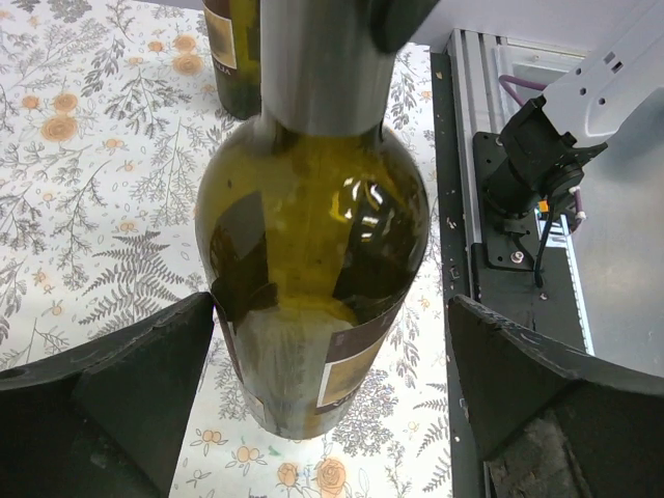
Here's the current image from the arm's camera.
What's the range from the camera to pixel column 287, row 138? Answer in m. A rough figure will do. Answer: Looks like 0.09 metres.
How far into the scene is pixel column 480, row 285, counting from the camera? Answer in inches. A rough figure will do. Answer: I'd estimate 18 inches.
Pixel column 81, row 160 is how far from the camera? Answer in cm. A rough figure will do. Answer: 47 centimetres, roughly.
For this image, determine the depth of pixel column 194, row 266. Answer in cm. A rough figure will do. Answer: I'd say 43 centimetres.
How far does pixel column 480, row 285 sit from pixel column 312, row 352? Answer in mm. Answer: Looks like 383 millimetres.
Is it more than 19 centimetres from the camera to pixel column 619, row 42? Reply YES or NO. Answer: YES.
